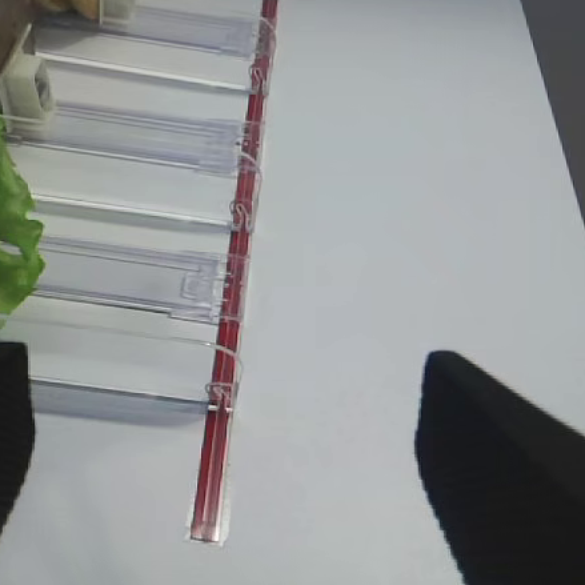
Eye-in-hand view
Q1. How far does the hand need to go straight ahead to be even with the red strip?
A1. about 19.2 cm

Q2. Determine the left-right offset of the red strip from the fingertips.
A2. 0.4 cm to the right

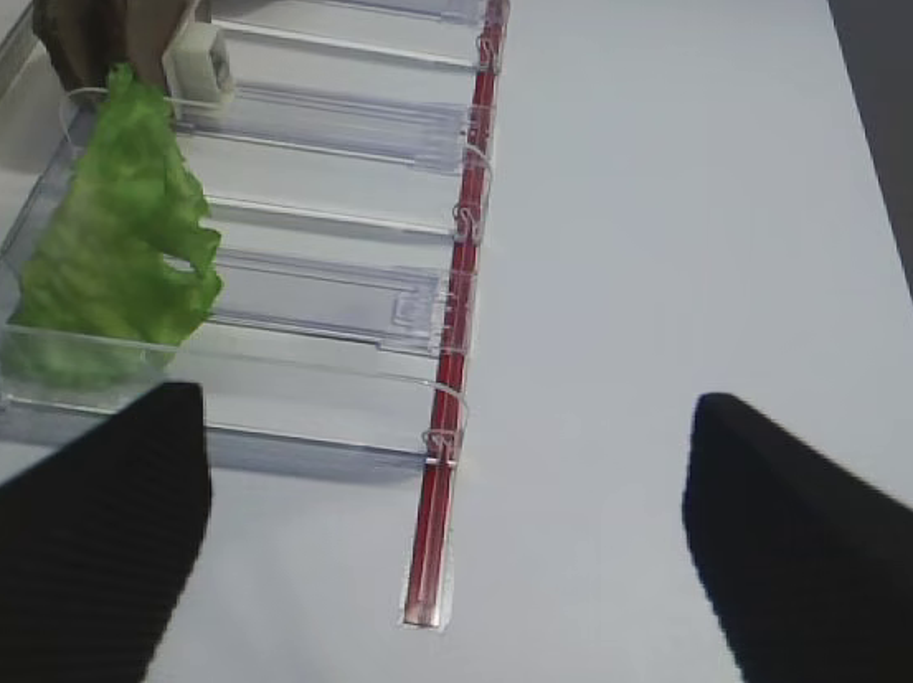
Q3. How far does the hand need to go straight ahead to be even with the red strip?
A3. about 20.3 cm

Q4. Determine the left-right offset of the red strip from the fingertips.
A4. 0.4 cm to the right

